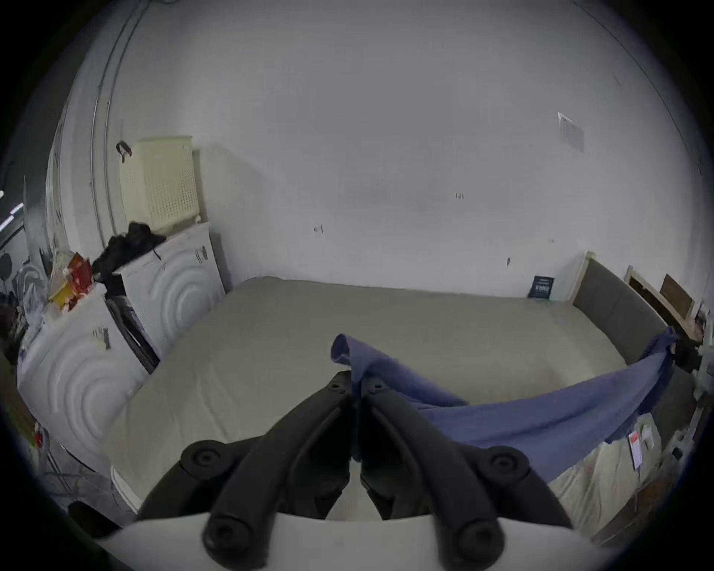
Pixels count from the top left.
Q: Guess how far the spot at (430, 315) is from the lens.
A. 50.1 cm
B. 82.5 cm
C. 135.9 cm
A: B.
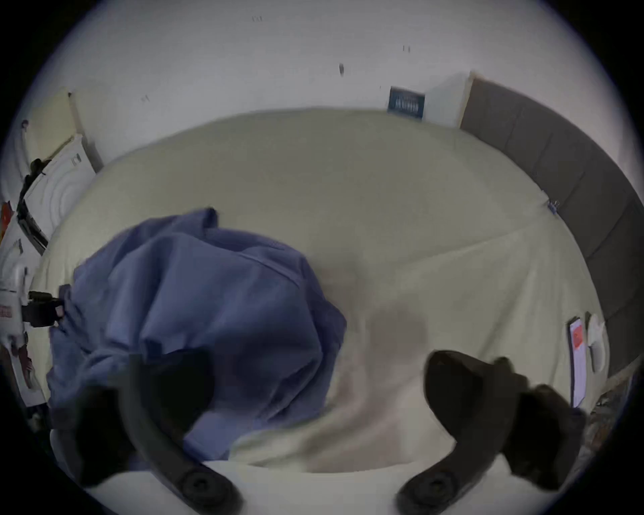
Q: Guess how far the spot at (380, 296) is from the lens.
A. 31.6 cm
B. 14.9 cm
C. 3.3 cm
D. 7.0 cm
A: B.
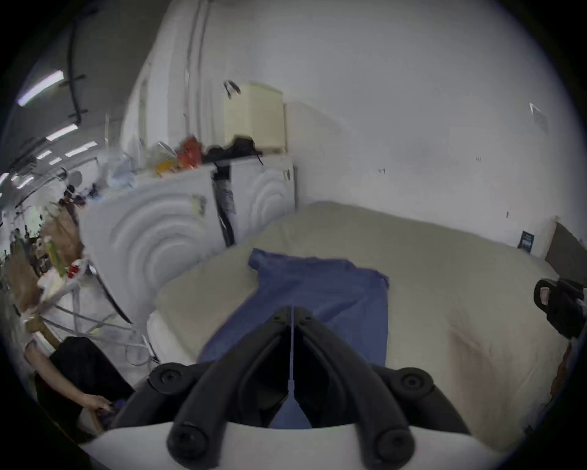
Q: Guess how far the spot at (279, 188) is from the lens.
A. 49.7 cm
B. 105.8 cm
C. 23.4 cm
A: B.
